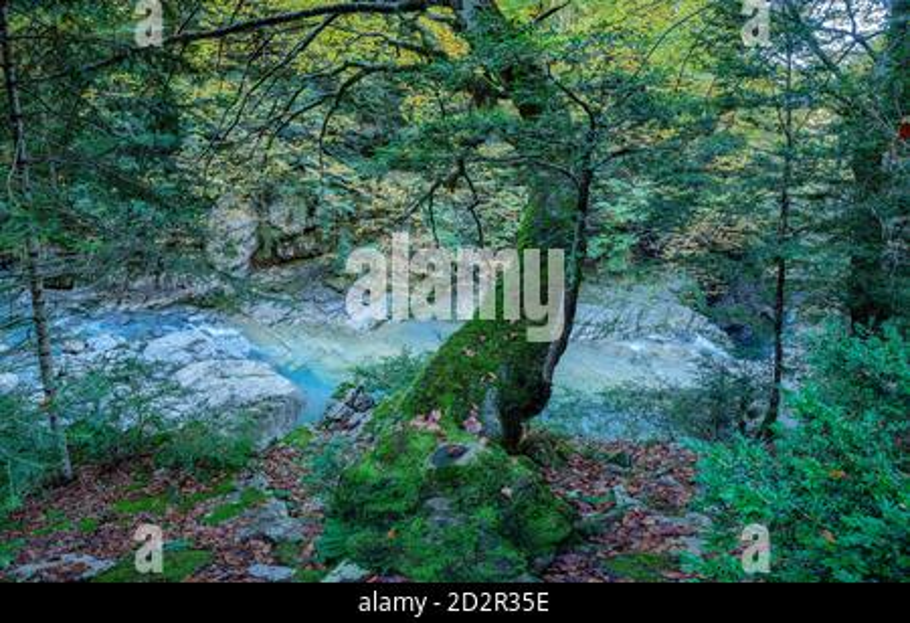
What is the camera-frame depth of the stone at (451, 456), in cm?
395.5
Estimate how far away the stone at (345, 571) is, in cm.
342.4
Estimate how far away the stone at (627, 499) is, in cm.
473.4
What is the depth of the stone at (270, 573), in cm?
386.9
